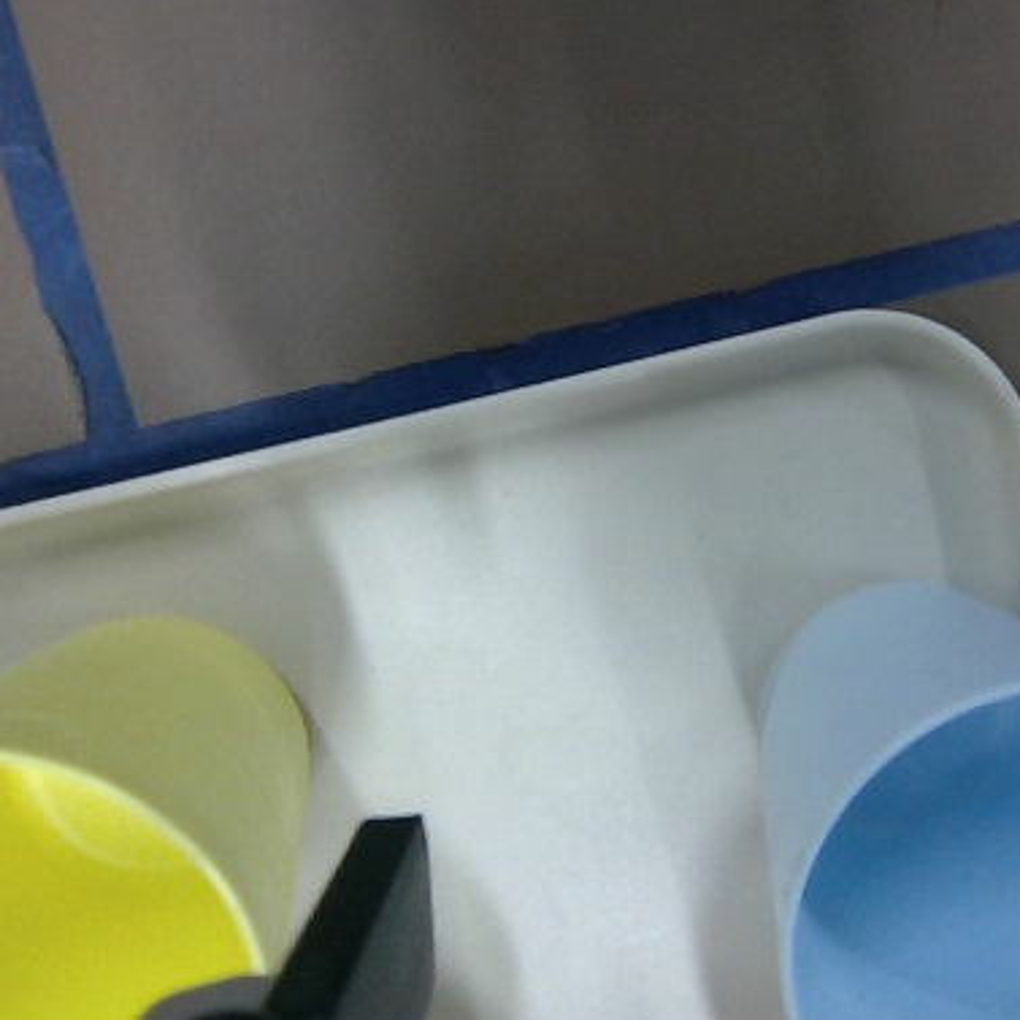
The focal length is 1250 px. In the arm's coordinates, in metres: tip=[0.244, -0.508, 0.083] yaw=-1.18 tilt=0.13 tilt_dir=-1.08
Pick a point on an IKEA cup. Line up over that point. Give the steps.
IKEA cup: at (978, 788)
Going straight down, the gripper lands at: (712, 648)
Error right in the image ≈ 0.049 m
Error up in the image ≈ -0.026 m
Image right, in the arm's axes = (cos(yaw), sin(yaw)) = (cos(-1.18), sin(-1.18)) = (0.381, -0.925)
Image up, in the arm's axes = (-sin(yaw), cos(yaw)) = (0.925, 0.381)
Move = error right × image right + error up × image up = 0.049 × (0.381, -0.925) + (-0.026) × (0.925, 0.381) = (-0.005, -0.055) m
Goal = tip + move = (0.244, -0.508) + (-0.005, -0.055) = (0.239, -0.563) m
Distance to move = √((-0.005)² + (-0.055)²) = 0.055 m
Lined up already (within 0.02 m)? 0.055 ≥ 0.02, so no
